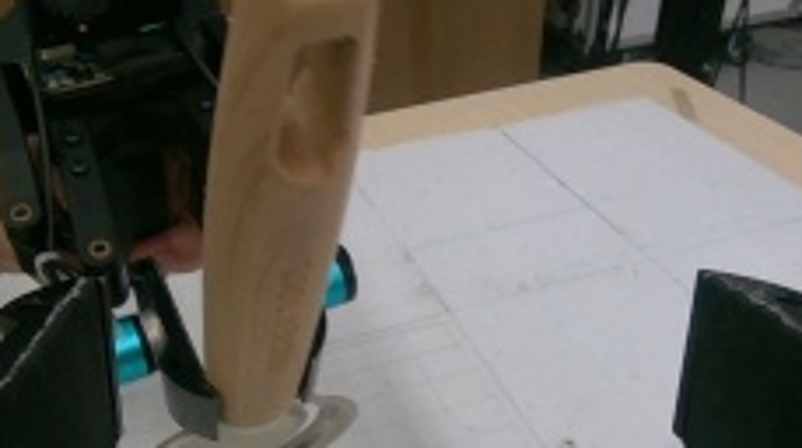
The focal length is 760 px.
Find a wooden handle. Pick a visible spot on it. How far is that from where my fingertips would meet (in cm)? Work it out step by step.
Where the fingertips would meet: pixel (378, 330), depth ≈ 11.2 cm
Wooden handle: pixel (306, 1), depth ≈ 8.0 cm
Forward = object depth - fingertip depth = 8.0 - 11.2 = -3.2 cm
Right of the fingertips ≈ -1.0 cm
Down from the fingertips ≈ -3.7 cm
Total distance = √(forward² + right² + down²) = √((-3.2)² + (-1.0)² + (-3.7)²) = 5.0 cm
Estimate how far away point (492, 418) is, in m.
0.350
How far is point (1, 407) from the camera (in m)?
0.070
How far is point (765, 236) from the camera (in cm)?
44.4
